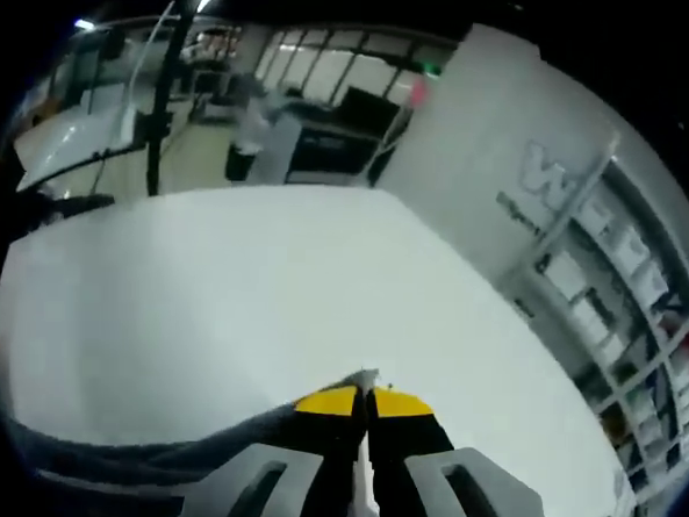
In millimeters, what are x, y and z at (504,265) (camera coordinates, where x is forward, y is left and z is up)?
(1990, -1515, -43)

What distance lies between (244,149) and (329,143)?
755 millimetres

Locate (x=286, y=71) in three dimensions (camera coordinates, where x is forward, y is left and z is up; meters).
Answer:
(3.810, 1.216, 3.782)

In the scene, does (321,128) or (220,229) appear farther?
(321,128)

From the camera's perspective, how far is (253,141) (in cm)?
199.8

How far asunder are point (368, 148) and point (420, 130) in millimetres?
558

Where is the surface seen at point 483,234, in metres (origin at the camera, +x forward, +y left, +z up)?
(2.096, -1.330, 0.254)

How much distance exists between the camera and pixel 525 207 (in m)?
1.768

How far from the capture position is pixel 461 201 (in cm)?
217.4

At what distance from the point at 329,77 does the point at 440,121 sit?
8.543 feet

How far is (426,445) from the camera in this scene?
5.6 centimetres

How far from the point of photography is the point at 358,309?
37.9cm

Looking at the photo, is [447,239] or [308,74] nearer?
[447,239]

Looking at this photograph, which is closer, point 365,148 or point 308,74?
point 365,148

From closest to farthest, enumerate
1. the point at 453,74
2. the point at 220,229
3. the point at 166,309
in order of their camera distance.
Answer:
the point at 166,309
the point at 220,229
the point at 453,74

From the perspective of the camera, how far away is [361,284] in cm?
43.0

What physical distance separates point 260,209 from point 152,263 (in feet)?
0.819

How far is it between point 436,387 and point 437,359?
0.184ft

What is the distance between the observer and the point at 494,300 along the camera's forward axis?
0.621 meters

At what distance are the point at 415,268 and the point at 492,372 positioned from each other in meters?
0.286

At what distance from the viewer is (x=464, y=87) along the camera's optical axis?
1.763m

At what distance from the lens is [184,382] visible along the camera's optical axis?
0.191 meters

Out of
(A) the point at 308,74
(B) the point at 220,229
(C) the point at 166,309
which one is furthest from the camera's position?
(A) the point at 308,74
